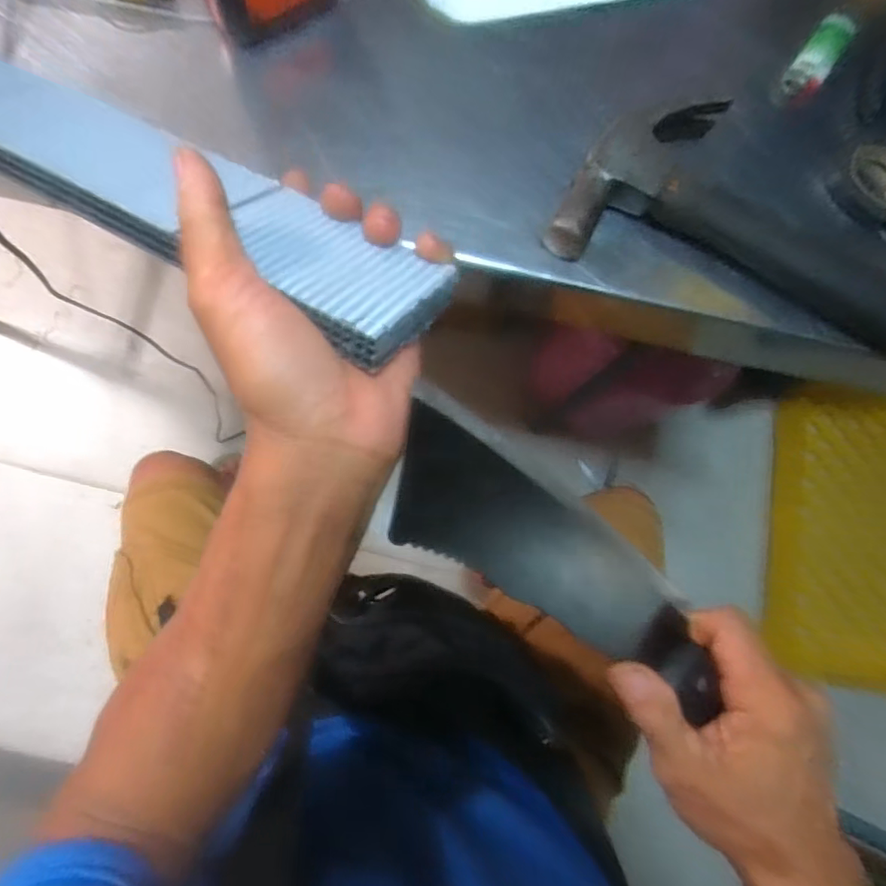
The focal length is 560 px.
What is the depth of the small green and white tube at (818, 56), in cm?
36.5
